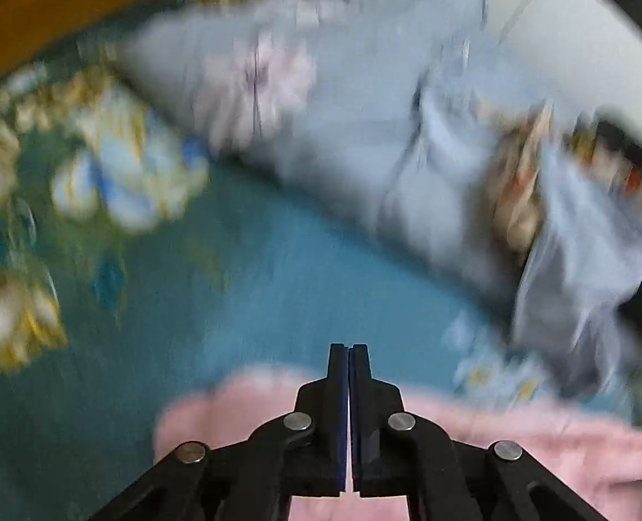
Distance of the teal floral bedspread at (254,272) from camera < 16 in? yep
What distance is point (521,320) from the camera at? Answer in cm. 28.9 cm
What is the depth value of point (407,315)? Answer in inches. 11.0 in
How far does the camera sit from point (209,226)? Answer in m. 0.264 m
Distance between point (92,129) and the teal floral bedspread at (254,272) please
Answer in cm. 23.0 cm
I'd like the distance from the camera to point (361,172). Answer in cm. 29.9 cm
